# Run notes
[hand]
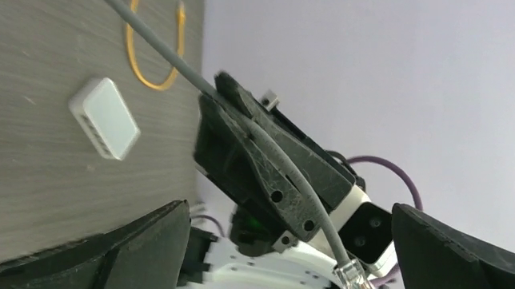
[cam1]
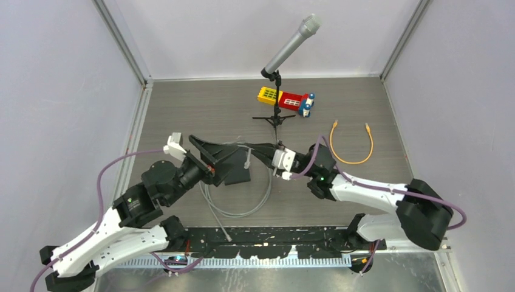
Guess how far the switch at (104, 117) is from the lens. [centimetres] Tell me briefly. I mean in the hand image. Its depth is about 47.3 centimetres.
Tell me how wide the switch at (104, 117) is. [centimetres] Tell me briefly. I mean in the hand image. About 7.0 centimetres, judging by the image.
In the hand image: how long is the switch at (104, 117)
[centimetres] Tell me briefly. That's around 11.2 centimetres.
